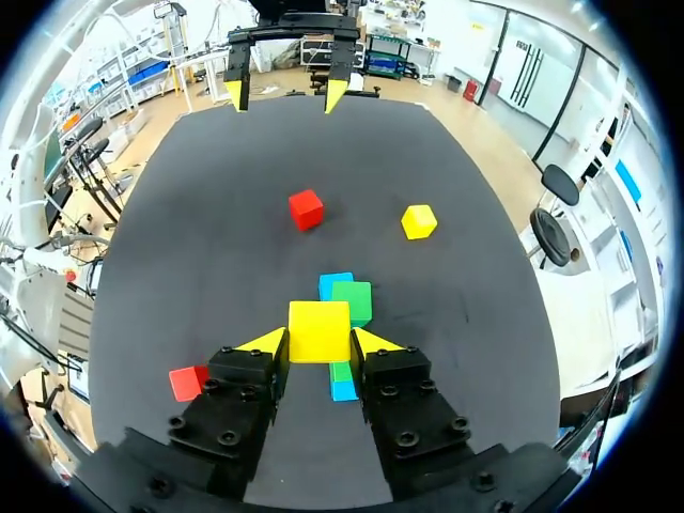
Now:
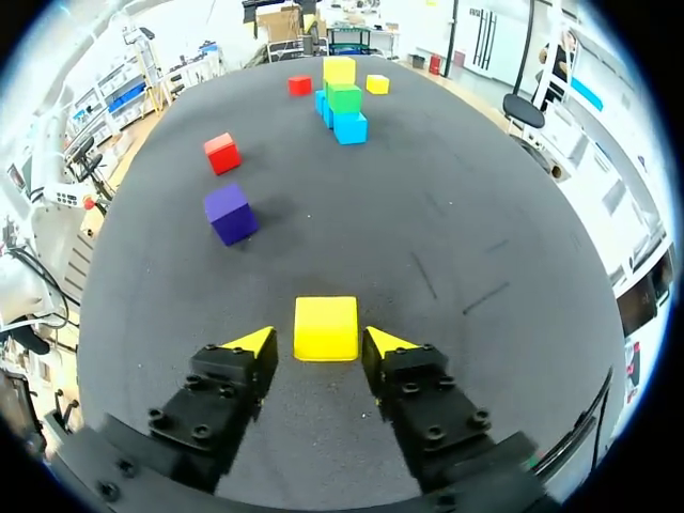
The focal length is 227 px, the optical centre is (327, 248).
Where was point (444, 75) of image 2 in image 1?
[477, 103]
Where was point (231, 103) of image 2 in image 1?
[211, 206]
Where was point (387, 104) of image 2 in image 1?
[419, 276]
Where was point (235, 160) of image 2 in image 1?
hidden
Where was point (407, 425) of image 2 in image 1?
on the gripper
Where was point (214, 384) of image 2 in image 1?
on the gripper
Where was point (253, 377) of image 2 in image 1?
on the gripper
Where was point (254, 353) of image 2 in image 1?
on the gripper
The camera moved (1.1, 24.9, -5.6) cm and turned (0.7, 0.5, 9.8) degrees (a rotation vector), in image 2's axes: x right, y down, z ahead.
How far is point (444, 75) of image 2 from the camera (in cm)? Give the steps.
Same point in image 1: (477, 103)
Lens distortion: too large to triangulate
Depth by eye ~ 292.8 cm
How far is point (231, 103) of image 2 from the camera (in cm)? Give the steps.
Same point in image 1: (211, 206)
Lens distortion: too large to triangulate
Depth by eye ~ 33.3 cm
